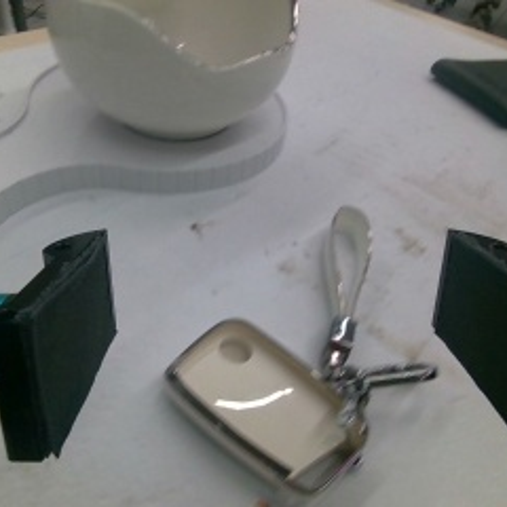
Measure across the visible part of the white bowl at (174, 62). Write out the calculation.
True size ~ 11.5 cm
Edge pixels: (64, 69), (286, 69)
Size in pixels = 286 - 64 = 222 px
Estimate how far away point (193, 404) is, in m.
0.15
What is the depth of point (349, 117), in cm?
34.7
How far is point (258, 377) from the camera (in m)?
0.17
